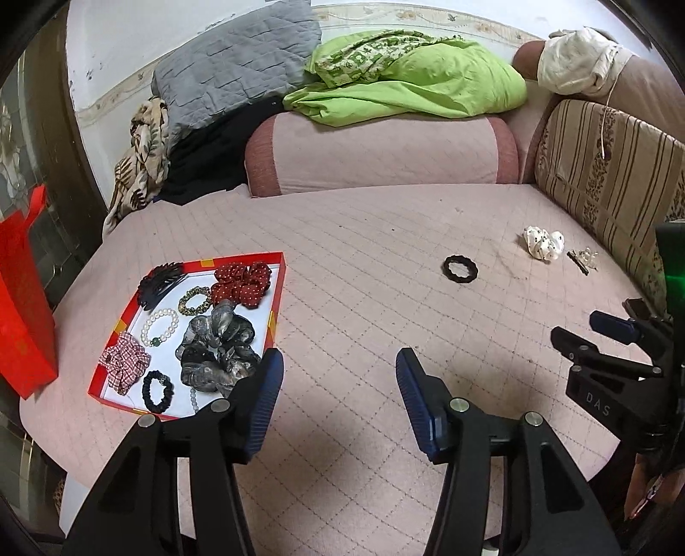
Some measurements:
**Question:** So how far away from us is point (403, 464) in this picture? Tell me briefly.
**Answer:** Depth: 7.4 inches.

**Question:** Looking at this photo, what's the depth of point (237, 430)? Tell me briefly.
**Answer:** Around 2.8 inches.

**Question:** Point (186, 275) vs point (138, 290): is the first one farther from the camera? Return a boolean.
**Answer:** True

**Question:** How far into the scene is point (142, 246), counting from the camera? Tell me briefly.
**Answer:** Its depth is about 20.6 inches.

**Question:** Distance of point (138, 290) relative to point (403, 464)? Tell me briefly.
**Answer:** Just about 17.2 inches.

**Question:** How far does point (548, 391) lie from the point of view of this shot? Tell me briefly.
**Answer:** The camera is 8.2 inches from point (548, 391).

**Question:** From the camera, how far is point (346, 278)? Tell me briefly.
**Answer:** That's 15.0 inches.

